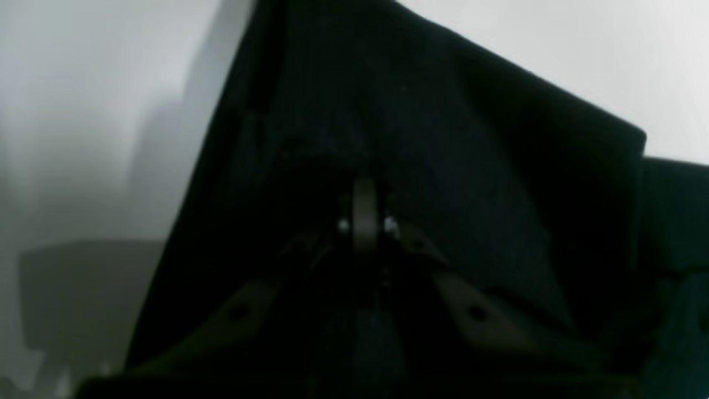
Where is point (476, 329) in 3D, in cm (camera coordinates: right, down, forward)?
(2.3, 2.5, 5.9)

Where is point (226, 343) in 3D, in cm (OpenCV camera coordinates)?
(-2.5, 2.6, 5.6)

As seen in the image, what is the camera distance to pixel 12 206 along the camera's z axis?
0.320 feet

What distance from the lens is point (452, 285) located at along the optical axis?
7.1cm

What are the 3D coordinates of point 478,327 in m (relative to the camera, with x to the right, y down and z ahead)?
(0.024, 0.025, 0.060)

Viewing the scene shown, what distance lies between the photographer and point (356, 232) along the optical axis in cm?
9.7

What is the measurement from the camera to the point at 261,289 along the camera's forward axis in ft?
0.228

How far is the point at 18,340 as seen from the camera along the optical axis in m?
0.102

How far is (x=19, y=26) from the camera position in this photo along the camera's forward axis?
0.301ft

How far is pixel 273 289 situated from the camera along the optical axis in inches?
2.74

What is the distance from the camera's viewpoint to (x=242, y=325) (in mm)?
60

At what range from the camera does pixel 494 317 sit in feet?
0.205
